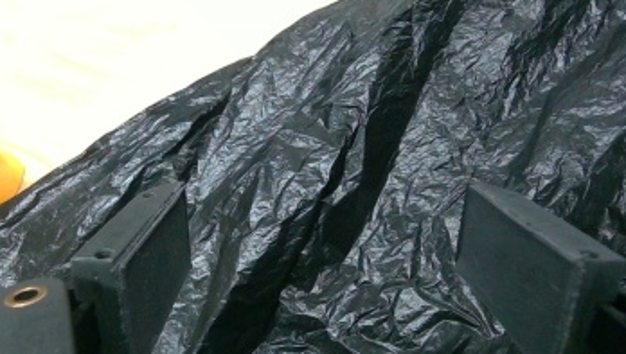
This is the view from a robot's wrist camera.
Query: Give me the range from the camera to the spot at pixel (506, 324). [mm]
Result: 84 millimeters.
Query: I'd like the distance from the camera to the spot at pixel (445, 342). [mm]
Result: 137 millimeters.
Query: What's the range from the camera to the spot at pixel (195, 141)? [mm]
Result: 186 millimeters.
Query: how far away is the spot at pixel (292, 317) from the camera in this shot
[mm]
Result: 152 millimeters.
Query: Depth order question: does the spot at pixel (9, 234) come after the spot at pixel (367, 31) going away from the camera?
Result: No.
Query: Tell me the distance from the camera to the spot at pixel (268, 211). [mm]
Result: 159 millimeters.
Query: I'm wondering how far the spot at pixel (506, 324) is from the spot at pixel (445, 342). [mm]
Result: 60 millimeters.
